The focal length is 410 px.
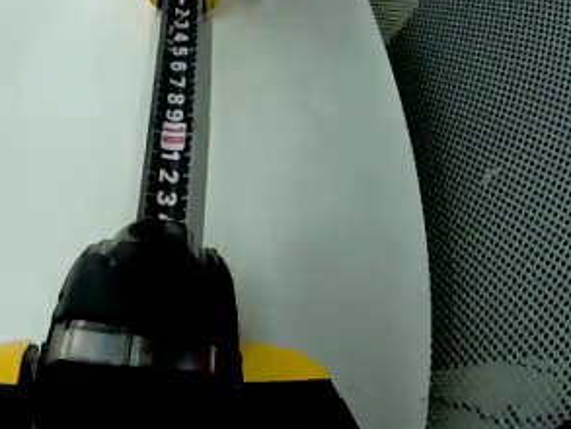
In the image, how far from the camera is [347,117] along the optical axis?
226mm

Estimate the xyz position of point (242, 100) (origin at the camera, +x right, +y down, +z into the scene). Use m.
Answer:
(-0.022, -0.060, 0.212)

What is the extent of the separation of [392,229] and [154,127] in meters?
0.130

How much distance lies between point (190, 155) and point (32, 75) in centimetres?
10.4

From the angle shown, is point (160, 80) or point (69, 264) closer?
point (69, 264)

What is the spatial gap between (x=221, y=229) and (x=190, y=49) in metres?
0.100

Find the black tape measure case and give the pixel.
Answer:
(135,363)

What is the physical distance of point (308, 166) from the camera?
0.684ft

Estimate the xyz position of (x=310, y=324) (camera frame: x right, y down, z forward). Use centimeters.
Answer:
(1.4, 4.9, 18.2)

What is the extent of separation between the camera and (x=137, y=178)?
0.599ft

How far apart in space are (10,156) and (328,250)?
162 millimetres

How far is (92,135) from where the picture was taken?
183 mm

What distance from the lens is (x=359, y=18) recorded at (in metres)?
0.261

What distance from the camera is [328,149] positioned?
215mm

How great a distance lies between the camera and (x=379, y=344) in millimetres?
188

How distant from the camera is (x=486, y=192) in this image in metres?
0.216

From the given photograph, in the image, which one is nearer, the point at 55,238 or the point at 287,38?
the point at 55,238

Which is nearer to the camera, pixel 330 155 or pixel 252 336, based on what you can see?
pixel 252 336
